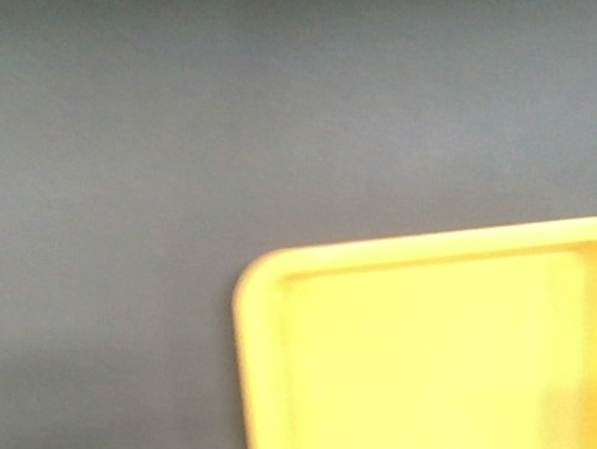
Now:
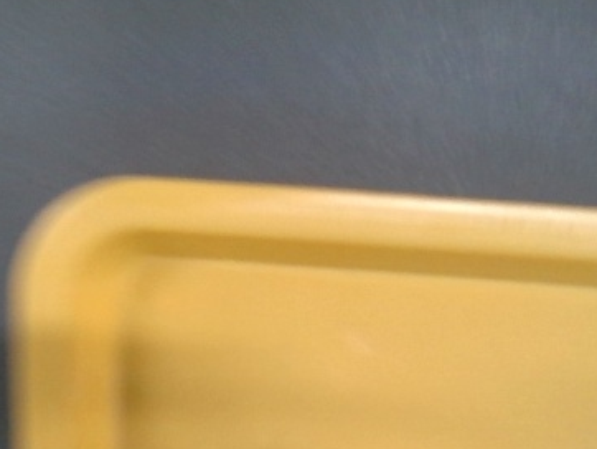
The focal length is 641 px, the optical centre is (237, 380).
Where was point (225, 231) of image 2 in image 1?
[326, 270]
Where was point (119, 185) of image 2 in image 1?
[276, 259]
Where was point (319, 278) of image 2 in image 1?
[368, 279]
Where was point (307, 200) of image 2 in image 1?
[362, 249]
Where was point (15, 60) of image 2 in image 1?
[203, 201]
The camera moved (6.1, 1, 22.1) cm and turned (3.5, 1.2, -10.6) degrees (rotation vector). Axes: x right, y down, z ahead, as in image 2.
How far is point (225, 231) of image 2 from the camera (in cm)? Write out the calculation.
Same point in image 1: (326, 270)
Lens distortion: small
With the camera's turn undone = (326, 270) rotated by (-3.5, -1.2, 10.6) degrees = (327, 327)
Parallax in x = 327 - 225 = 102 px
Pixels from centre = 327 - 237 = 90 px
Depth = (focal length × move right - pixels from centre × move ahead) / parallax = (641 × 6.1 - 90 × 22.1) / 102 = (3910.1 - 1989) / 102 = 1921.1 / 102 = 18.8 cm
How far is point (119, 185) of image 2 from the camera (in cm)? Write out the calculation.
Same point in image 1: (276, 259)
Lens distortion: small
With the camera's turn undone = (276, 259) rotated by (-3.5, -1.2, 10.6) degrees = (280, 307)
Parallax in x = 280 - 119 = 161 px
Pixels from centre = 280 - 237 = 43 px
Depth = (focal length × move right - pixels from centre × move ahead) / parallax = (641 × 6.1 - 43 × 22.1) / 161 = (3910.1 - 950.3) / 161 = 2959.8 / 161 = 18.4 cm
